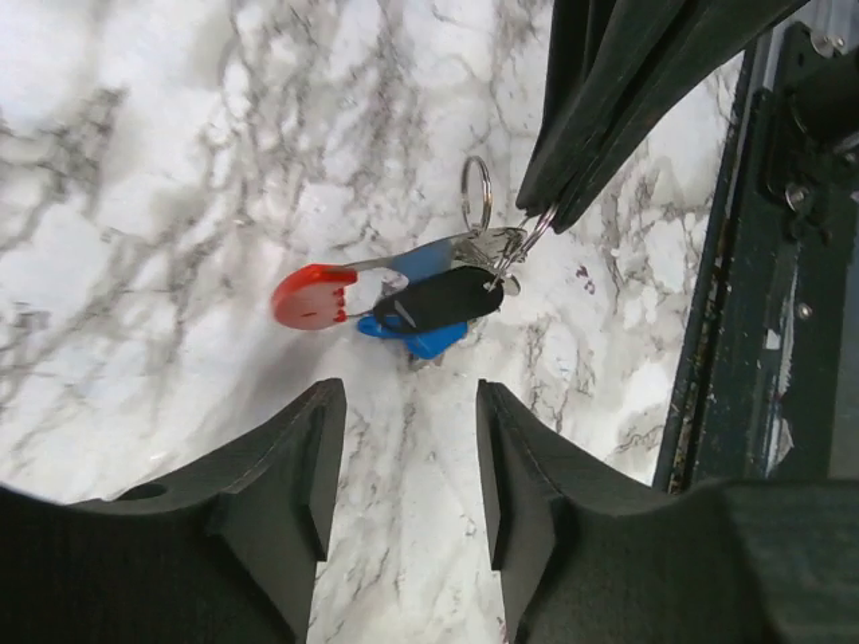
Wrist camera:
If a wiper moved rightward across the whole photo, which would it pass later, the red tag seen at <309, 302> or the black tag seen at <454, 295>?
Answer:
the black tag
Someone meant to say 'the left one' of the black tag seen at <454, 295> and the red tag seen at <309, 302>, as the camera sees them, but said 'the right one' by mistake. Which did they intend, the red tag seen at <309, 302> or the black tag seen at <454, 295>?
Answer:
the red tag
